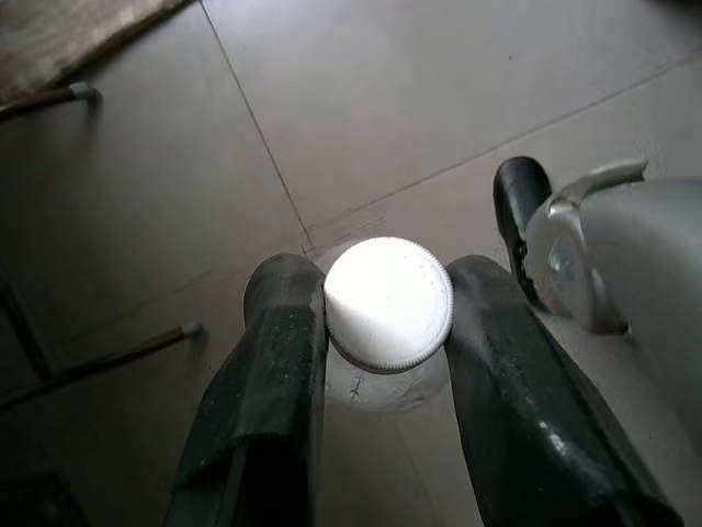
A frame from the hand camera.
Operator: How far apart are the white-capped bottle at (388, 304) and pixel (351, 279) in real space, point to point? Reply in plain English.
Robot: approx 0.9 centimeters
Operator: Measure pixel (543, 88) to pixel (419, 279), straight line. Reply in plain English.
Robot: ~56.4 centimeters
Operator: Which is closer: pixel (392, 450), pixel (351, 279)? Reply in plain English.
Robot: Pixel (351, 279) is closer to the camera.
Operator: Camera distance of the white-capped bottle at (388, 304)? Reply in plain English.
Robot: Roughly 8.7 centimeters from the viewpoint.
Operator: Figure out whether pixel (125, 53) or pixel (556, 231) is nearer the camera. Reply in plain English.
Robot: Looks like pixel (556, 231).
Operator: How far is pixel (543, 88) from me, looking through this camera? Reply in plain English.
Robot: 55.7 centimeters or so.
